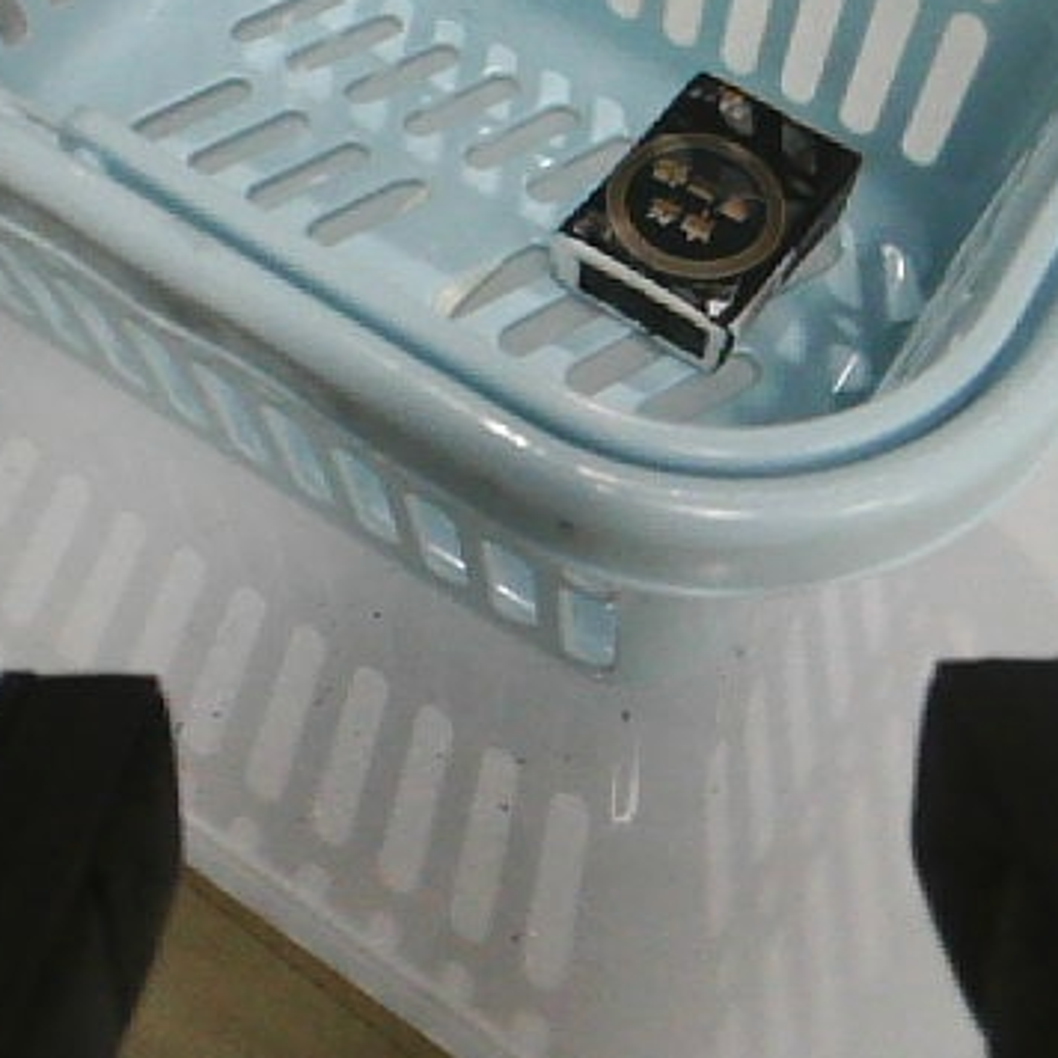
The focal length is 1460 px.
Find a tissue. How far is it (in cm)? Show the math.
Pixel: (705, 212)
Edges: (621, 317), (789, 117)
Apparent size = √((789 - 621)² + (317 - 117)²) = 261 px
Actual size ≈ 7.4 cm
Depth = focal length · actual size / apparent size = 1460 · 7.4 / 261 = 41.4 cm
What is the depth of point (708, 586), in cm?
18.9
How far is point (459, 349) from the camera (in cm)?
18.9
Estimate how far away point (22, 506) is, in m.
0.382
